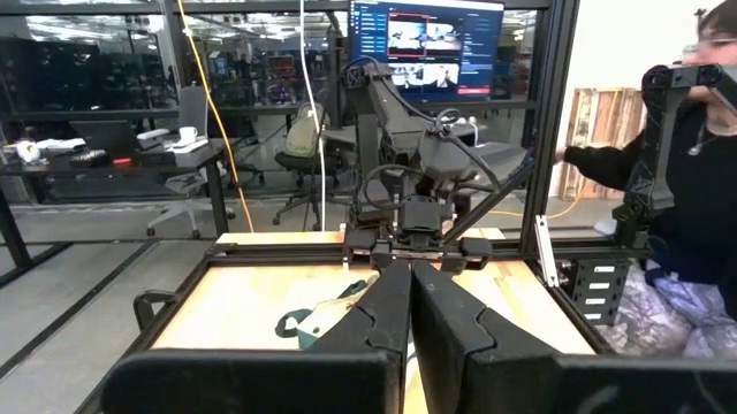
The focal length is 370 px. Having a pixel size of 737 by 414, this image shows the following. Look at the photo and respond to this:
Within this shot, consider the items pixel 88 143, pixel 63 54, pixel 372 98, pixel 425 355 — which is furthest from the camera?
pixel 63 54

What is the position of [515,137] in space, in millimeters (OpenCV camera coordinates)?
(1368, -698, 3544)

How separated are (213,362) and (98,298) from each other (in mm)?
2705

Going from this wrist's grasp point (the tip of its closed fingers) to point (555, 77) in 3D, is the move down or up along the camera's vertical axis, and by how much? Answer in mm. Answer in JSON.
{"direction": "up", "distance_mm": 265}

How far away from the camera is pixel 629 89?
10.092ft

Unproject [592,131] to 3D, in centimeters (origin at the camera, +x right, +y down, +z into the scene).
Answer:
(190.9, -68.3, 320.1)

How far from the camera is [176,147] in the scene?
222.0cm

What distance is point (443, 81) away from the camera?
1.349 meters

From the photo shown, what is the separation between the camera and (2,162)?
2.027 meters

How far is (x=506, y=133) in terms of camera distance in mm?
3532

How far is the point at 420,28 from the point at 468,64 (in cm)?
22.8

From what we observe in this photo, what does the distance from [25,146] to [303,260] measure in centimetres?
218.1

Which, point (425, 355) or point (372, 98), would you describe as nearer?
point (425, 355)

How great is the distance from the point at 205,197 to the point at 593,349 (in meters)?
3.119

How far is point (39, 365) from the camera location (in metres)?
1.692

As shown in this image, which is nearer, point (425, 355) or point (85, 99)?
point (425, 355)

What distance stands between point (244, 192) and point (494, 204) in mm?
3208

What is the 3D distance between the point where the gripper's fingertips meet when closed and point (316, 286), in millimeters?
677

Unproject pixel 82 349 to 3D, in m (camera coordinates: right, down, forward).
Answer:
(-1.400, 0.671, 1.781)

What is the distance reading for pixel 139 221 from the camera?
3162 millimetres

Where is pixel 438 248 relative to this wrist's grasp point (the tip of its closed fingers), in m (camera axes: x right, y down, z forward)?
(0.081, 0.034, 0.402)

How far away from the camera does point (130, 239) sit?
9.361ft

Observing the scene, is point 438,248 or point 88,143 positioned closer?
point 438,248

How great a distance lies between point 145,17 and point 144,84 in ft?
1.842

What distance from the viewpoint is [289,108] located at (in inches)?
135.66

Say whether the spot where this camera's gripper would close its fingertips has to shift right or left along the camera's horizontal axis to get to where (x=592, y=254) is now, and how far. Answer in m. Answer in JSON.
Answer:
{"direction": "right", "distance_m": 0.485}

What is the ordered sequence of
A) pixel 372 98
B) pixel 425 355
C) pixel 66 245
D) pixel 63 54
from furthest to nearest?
1. pixel 63 54
2. pixel 66 245
3. pixel 372 98
4. pixel 425 355
